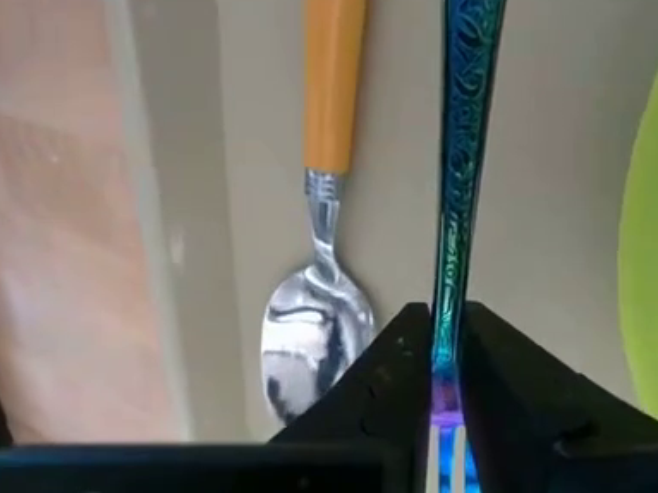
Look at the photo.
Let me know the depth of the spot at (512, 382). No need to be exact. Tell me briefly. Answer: The camera is 0.07 m from the spot at (512, 382).
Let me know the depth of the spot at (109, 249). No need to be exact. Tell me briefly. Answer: The camera is 0.23 m from the spot at (109, 249).
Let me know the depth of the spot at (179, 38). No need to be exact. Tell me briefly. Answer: The camera is 0.15 m from the spot at (179, 38).
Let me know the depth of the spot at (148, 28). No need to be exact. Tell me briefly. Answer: The camera is 0.15 m from the spot at (148, 28).
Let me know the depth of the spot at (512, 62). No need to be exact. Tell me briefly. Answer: The camera is 0.12 m from the spot at (512, 62).
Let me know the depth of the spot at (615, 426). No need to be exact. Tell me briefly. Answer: The camera is 0.06 m from the spot at (615, 426).
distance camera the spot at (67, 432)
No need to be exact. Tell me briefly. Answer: About 0.33 m.
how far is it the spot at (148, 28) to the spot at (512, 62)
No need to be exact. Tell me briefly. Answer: 0.09 m or so.
